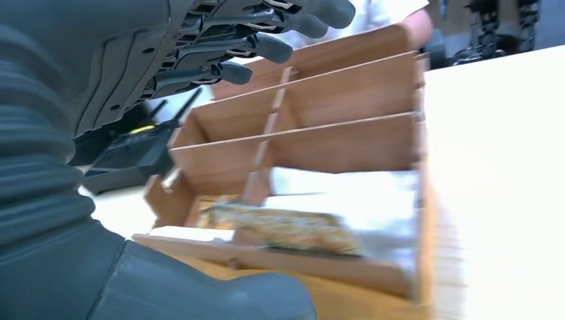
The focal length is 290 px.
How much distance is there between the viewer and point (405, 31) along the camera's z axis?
197 millimetres

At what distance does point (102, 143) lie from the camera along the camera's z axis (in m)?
0.687

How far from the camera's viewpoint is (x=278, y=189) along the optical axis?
0.195 meters
